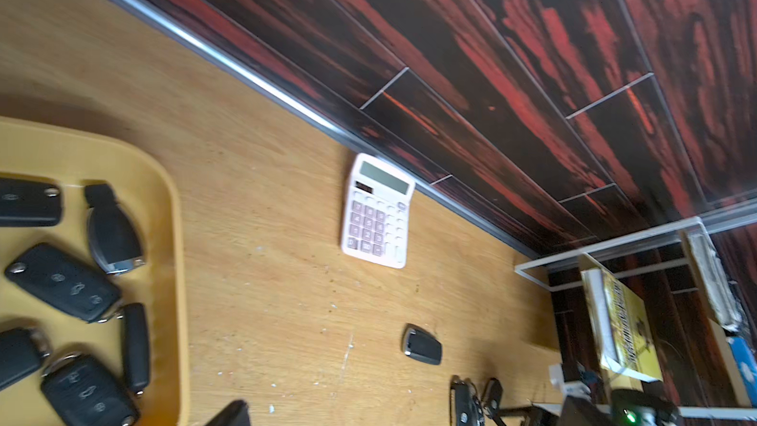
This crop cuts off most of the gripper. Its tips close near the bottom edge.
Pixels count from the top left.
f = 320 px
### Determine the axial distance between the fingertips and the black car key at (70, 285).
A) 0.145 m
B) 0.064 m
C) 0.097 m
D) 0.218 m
A) 0.145 m

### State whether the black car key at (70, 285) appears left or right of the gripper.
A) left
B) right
A) left

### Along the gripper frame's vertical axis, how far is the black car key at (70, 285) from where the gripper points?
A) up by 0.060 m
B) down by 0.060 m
B) down by 0.060 m

